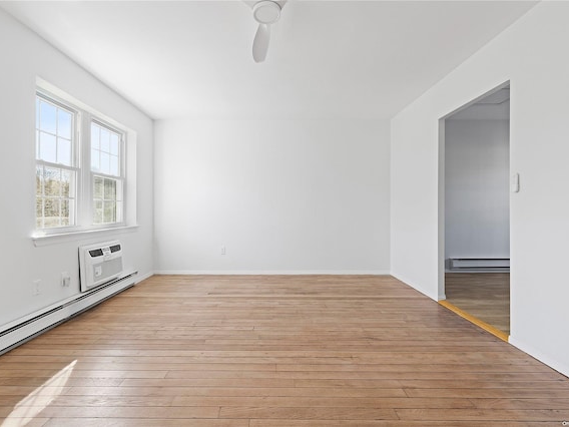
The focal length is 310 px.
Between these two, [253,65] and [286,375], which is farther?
[253,65]

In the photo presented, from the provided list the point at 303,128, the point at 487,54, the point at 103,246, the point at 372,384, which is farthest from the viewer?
the point at 303,128

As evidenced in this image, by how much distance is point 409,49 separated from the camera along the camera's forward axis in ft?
9.34

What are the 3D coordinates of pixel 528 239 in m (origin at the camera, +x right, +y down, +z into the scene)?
(1.76, 0.19, 2.31)

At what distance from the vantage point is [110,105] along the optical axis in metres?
3.71

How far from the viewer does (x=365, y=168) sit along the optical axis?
512 cm

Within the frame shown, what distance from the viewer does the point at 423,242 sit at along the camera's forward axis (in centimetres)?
397

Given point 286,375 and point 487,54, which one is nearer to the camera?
point 286,375

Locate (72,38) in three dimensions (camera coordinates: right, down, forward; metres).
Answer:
(-1.79, -1.47, 2.60)

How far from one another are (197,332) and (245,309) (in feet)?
2.34

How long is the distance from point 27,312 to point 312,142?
411 centimetres

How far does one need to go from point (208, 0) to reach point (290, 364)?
8.40ft

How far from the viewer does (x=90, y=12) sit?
2.26 m

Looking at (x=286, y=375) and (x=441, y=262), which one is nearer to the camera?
(x=286, y=375)

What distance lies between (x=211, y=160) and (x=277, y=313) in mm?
2845

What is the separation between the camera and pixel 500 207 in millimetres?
5407

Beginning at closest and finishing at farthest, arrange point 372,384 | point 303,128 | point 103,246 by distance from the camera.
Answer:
1. point 372,384
2. point 103,246
3. point 303,128

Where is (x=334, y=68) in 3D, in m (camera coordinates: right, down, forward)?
(0.50, -1.47, 3.21)

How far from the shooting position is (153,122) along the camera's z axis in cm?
501

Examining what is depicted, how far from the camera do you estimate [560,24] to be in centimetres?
205

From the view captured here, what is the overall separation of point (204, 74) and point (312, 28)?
137 cm

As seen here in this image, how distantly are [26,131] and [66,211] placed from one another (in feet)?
3.15

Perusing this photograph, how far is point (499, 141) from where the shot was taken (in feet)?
17.8
